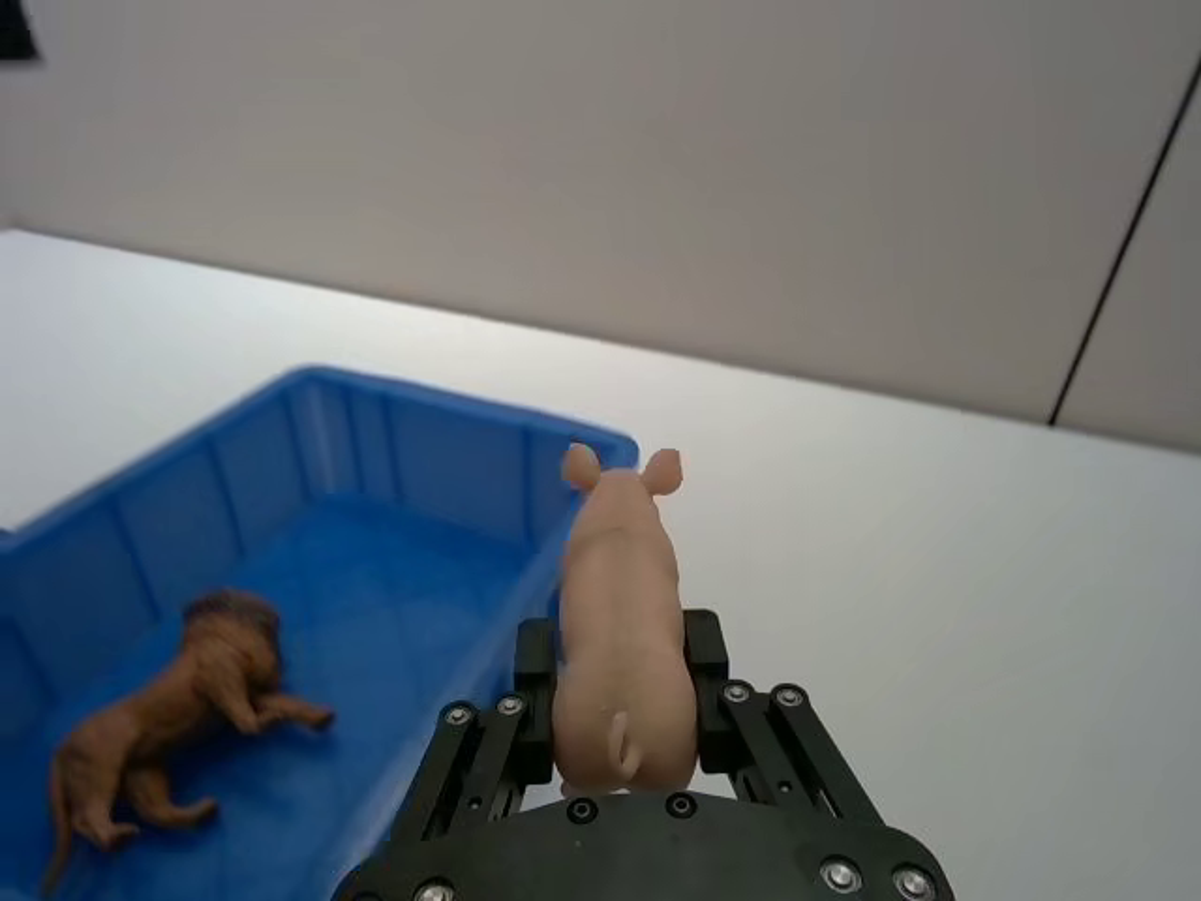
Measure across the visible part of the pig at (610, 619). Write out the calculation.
Real size ~ 2.5 cm
Endpoints: (560, 619), (682, 619)
Size in the image = 682 - 560 = 122 px
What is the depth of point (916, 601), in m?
0.34
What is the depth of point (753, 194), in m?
0.48
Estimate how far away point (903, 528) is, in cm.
38.5
